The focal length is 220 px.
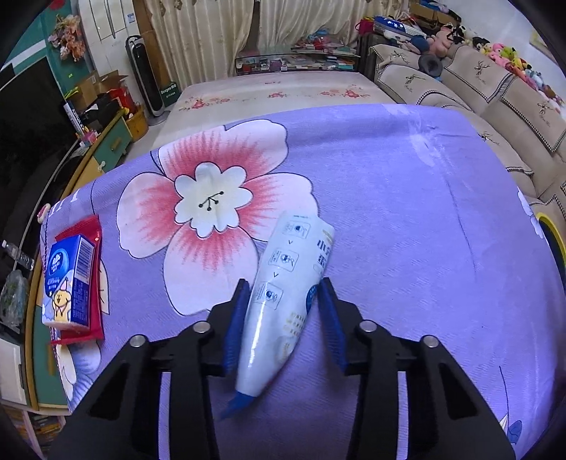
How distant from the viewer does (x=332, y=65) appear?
1.638m

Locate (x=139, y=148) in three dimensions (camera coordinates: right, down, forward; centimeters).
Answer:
(-114.5, -68.7, 139.0)

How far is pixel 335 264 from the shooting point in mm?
126

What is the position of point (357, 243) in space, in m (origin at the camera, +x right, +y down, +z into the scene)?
(0.048, 0.006, 0.132)

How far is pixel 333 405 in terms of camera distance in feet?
0.276

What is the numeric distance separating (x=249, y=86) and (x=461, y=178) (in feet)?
5.990

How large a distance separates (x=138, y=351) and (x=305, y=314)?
3.12 inches

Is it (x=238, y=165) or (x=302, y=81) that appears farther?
(x=302, y=81)

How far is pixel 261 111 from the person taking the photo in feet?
3.958

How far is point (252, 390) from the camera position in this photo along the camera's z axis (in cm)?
7.9

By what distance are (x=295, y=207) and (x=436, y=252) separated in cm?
10.7

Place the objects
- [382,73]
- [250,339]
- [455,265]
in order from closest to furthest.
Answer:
1. [250,339]
2. [455,265]
3. [382,73]

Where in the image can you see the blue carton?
(69, 279)

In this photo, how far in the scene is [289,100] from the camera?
4.218 ft

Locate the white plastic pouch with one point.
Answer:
(286, 304)

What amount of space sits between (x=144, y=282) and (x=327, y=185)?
0.145 metres

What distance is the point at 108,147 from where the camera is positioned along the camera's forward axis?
1.113 m

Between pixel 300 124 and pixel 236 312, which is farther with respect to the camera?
pixel 300 124

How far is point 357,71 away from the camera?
166.9 centimetres
